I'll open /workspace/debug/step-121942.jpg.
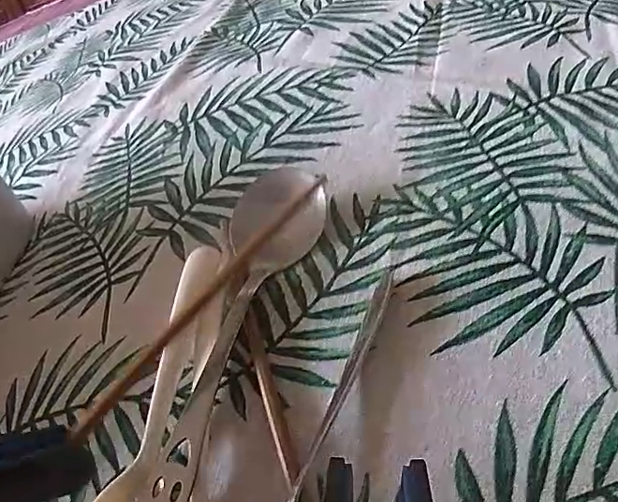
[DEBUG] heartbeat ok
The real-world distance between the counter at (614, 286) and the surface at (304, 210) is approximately 0.13 m.
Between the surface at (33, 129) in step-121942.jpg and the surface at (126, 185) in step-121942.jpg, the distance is 0.19 m.
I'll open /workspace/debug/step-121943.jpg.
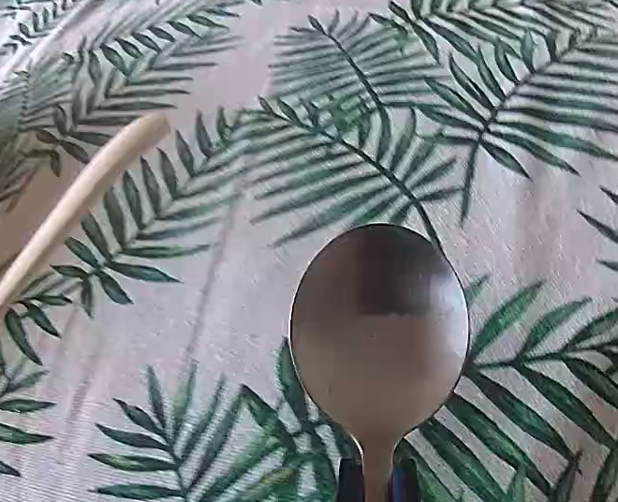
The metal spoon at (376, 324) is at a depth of 0.13 m.
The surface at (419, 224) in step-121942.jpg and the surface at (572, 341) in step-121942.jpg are 0.08 m apart.
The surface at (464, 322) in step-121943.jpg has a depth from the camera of 0.13 m.
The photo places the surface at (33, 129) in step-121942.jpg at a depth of 0.45 m.
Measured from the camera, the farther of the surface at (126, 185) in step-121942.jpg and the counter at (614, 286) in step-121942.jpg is the surface at (126, 185) in step-121942.jpg.
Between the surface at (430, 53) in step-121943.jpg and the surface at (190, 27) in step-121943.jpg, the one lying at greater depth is the surface at (190, 27) in step-121943.jpg.
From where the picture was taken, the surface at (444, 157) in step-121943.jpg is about 0.21 m away.
